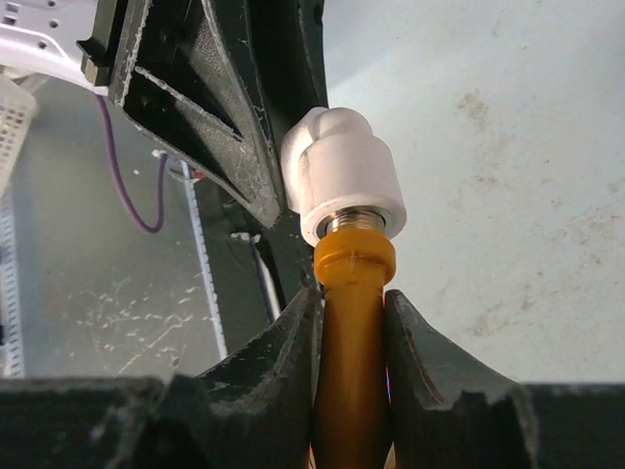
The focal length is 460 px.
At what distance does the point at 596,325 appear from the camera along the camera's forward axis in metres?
0.292

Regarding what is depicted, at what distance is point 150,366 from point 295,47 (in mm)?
418

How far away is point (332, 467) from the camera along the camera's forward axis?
10.1 cm

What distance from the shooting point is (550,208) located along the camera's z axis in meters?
0.320

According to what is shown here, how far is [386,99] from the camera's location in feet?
1.347

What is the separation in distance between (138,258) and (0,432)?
1.791 ft

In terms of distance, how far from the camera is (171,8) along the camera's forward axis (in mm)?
171

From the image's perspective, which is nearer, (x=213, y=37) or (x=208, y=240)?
(x=213, y=37)

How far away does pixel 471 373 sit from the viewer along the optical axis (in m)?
0.078

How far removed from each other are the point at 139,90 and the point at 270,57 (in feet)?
0.185

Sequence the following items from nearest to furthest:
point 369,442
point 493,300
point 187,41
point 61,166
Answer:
point 369,442 < point 187,41 < point 493,300 < point 61,166

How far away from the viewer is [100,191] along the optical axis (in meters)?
0.614

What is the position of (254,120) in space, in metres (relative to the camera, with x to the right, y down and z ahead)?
(-0.021, -0.042, 0.173)

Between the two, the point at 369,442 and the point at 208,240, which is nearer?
the point at 369,442

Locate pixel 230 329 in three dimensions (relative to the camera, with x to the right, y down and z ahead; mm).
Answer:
(-79, 93, 457)

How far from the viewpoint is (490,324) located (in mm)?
330

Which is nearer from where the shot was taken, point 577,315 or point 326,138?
point 326,138

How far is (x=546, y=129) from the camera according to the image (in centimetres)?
33.1

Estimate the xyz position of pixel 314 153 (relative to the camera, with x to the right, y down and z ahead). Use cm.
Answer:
(0.1, -2.9, 16.6)

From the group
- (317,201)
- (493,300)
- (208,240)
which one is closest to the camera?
(317,201)

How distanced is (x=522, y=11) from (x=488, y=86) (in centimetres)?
6.5

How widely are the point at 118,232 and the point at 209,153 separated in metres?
0.431

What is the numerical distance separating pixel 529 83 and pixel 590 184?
9.3 centimetres
